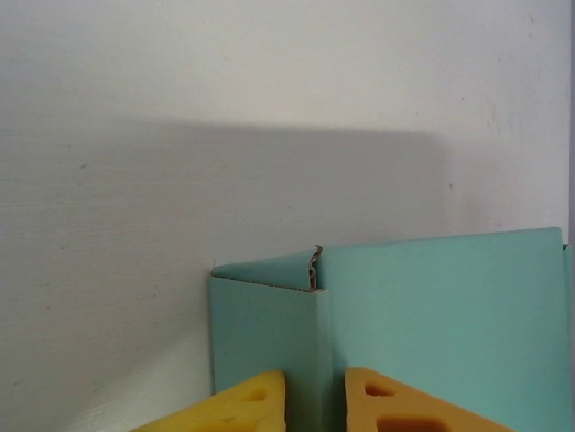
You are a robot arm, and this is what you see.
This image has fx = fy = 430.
**Question:** Which lies at a shorter distance from the camera: point (557, 108) or the paper box @ (440, 324)?
**Answer:** The paper box @ (440, 324).

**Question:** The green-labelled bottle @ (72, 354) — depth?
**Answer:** Not in frame.

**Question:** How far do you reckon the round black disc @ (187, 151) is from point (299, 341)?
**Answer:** Round black disc not visible.

